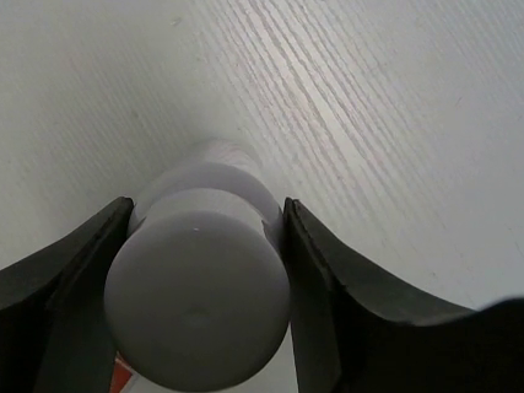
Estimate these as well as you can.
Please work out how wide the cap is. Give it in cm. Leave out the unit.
3.4
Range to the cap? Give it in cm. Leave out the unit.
8.6
